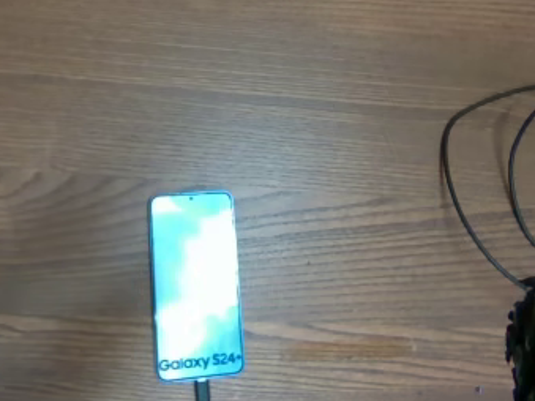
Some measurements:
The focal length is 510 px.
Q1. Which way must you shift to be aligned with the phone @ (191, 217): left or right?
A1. left

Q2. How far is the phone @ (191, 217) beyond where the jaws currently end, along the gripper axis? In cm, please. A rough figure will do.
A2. 32

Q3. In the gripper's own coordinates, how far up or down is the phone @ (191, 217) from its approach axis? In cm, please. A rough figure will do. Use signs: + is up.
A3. -19

